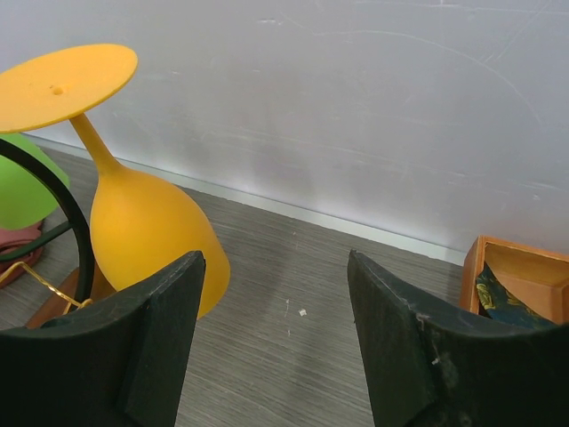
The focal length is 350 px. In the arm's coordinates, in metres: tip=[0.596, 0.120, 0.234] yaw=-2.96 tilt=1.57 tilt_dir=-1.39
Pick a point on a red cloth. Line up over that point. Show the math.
Red cloth: at (12, 239)
Where the gripper would land: (297, 388)
Gap right in the picture ~ -0.334 m
Gap up in the picture ~ 0.165 m
Picture right, in the arm's axes = (cos(yaw), sin(yaw)) = (cos(-2.96), sin(-2.96)) = (-0.984, -0.181)
Picture up, in the arm's axes = (-sin(yaw), cos(yaw)) = (0.181, -0.984)
Move = gap right * picture right + gap up * picture up = -0.334 * (-0.984, -0.181) + 0.165 * (0.181, -0.984) = (0.359, -0.102) m
Goal = tip + move = (0.596, 0.120) + (0.359, -0.102) = (0.955, 0.018) m
Length of the move = sqrt(0.359**2 + (-0.102)**2) = 0.373 m
Lined up to begin with (within 0.02 m)? 0.373 >= 0.02, so no
